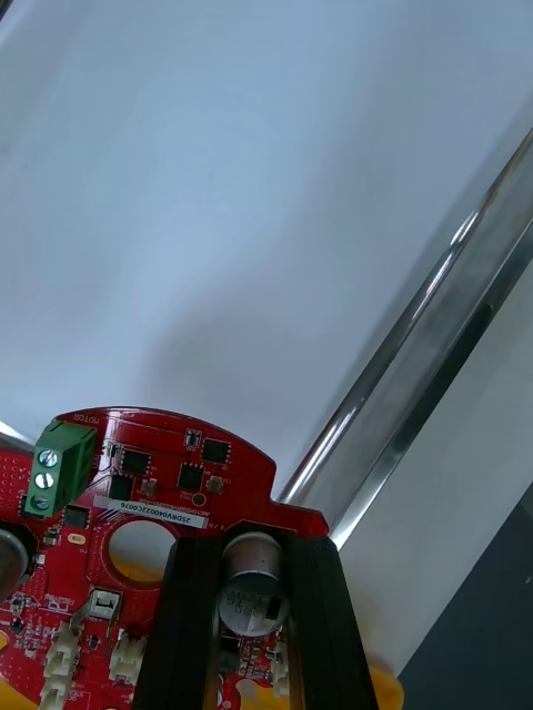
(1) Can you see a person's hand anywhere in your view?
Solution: No, there is no hand in view.
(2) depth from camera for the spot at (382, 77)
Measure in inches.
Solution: About 7.8 inches.
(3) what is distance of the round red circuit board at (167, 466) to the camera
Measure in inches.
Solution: About 4.3 inches.
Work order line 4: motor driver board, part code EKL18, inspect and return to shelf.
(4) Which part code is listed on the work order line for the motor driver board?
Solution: The part code listed is EKL18.
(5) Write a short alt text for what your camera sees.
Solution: A red circuit board with a green terminal block sits at the bottom of the view, against a pale smooth surface bordered by a shiny metal edge.
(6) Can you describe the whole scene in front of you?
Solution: Most of my view is a plain, pale bluish-white surface with a shiny metal edge running diagonally along its right side. At the bottom is a red circuit board with chips, white connectors, a green screw terminal and a round hole, partly covered by two dark finger-like parts. A dark grey area shows in the lower right corner.
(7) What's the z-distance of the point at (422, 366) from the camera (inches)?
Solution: About 8.4 inches.
